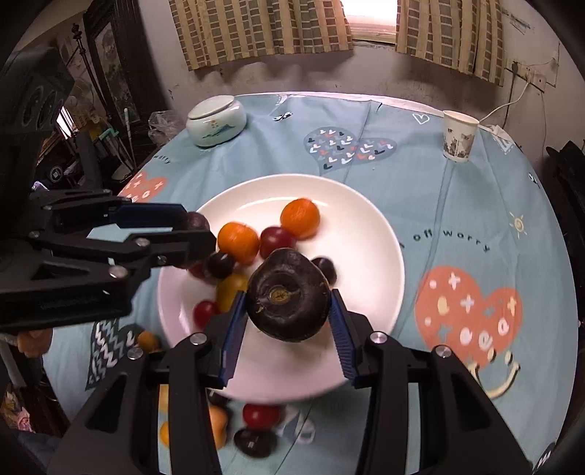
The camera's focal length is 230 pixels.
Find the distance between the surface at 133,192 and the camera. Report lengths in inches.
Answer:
14.9 in
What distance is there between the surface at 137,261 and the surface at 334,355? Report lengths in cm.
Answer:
16.6 cm
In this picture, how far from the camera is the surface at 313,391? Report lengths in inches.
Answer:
5.5 in
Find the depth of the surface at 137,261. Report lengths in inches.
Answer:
3.2 in
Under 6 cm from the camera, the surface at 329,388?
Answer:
no
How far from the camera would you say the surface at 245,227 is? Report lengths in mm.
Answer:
225 mm
